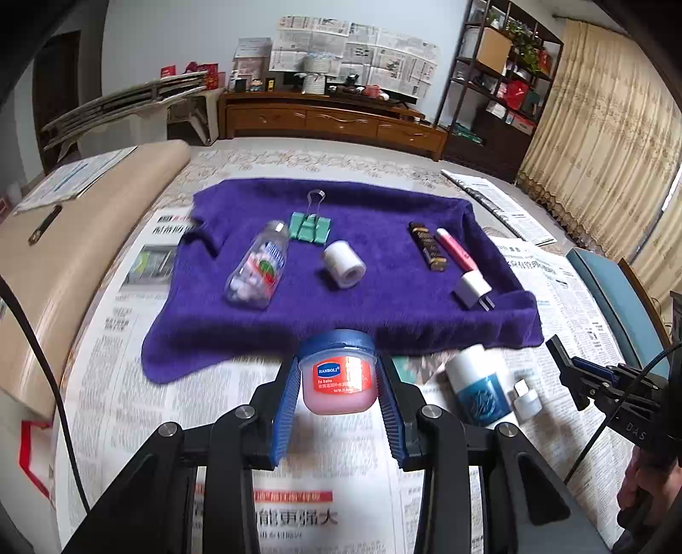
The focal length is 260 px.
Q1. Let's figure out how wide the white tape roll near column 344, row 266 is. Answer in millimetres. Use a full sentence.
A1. From the image, the width of the white tape roll near column 344, row 266 is estimated at 28 mm.

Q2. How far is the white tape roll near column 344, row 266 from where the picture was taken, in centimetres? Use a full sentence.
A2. The distance between the lens and the white tape roll near column 344, row 266 is 22.0 cm.

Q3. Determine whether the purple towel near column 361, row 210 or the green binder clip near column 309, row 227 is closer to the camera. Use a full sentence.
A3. From the camera's viewpoint, the closer of the purple towel near column 361, row 210 and the green binder clip near column 309, row 227 is the green binder clip.

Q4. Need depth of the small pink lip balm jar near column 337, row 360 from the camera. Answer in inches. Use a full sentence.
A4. The z-distance from the camera to the small pink lip balm jar near column 337, row 360 is 4.3 in.

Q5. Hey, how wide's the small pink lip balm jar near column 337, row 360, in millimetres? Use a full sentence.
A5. The true width of the small pink lip balm jar near column 337, row 360 is 32 mm.

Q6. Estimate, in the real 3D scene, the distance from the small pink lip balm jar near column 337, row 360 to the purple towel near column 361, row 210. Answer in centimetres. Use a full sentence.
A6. Taking depth into account, the small pink lip balm jar near column 337, row 360 and the purple towel near column 361, row 210 are 26.0 cm apart.

